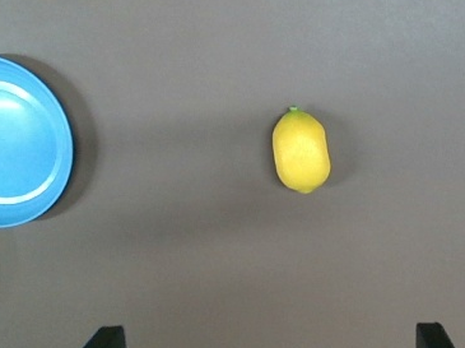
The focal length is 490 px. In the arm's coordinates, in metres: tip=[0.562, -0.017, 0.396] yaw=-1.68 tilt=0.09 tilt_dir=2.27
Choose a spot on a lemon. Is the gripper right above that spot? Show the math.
Lemon: at (300, 142)
Where the gripper would land: (310, 150)
Offset right in the image: about -0.011 m
Offset up in the image: about 0.008 m
Image right, in the arm's axes = (cos(yaw), sin(yaw)) = (cos(-1.68), sin(-1.68)) = (-0.109, -0.994)
Image up, in the arm's axes = (-sin(yaw), cos(yaw)) = (0.994, -0.109)
Move = offset right * image right + offset up * image up = -0.011 * (-0.109, -0.994) + 0.008 * (0.994, -0.109) = (0.009, 0.010) m
New position = tip + move = (0.562, -0.017) + (0.009, 0.010) = (0.571, -0.007) m
Length of the move = sqrt(0.009^2 + 0.010^2) = 0.013 m
Lined up (within 0.02 m)? 0.013 < 0.02, so yes
